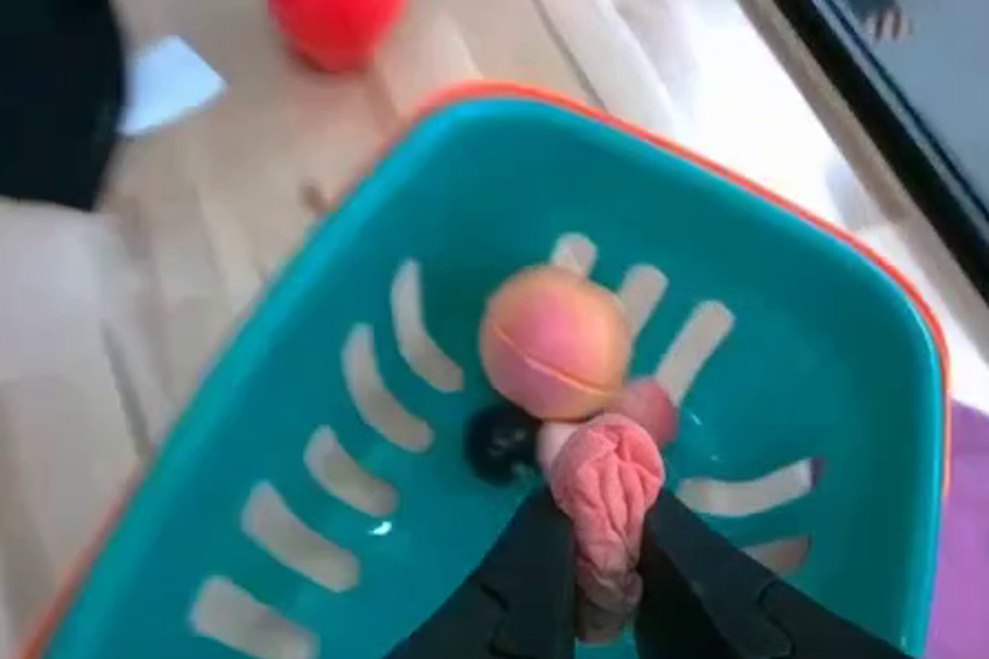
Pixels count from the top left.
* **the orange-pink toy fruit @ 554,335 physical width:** 5.0 centimetres
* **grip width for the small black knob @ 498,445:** 2.4 centimetres
